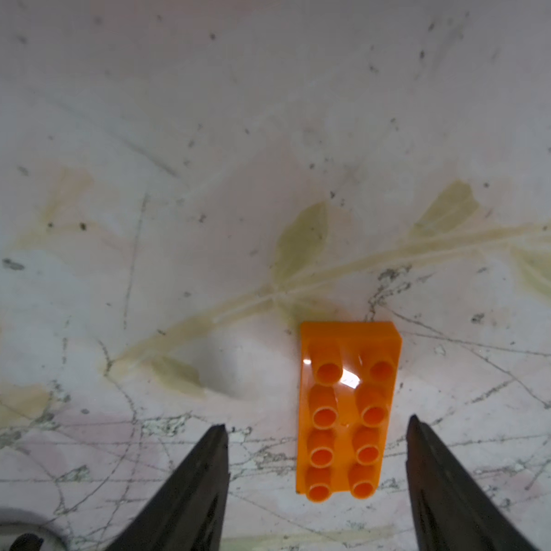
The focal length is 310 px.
Determine whether the orange brick @ (x=347, y=352) is wider than 1.4 centimeters. (Y/N)

Y.

